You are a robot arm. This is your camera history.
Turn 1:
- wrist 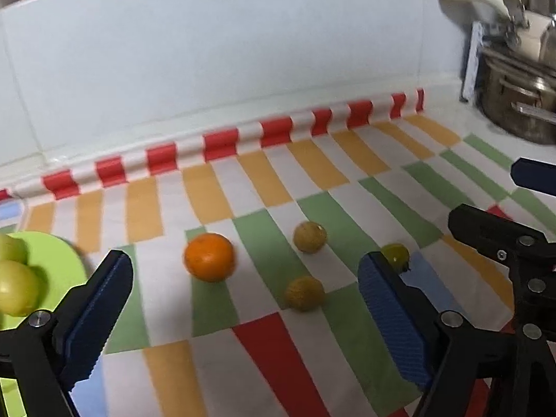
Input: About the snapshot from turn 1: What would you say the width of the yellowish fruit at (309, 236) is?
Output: 2.9 centimeters.
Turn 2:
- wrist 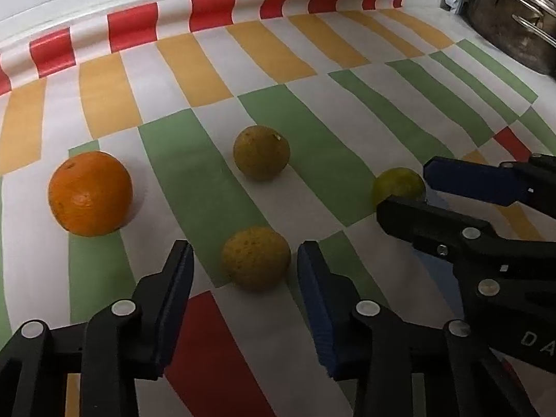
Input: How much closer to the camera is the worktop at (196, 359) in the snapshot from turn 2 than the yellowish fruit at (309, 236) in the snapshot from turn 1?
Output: 15.0 centimeters.
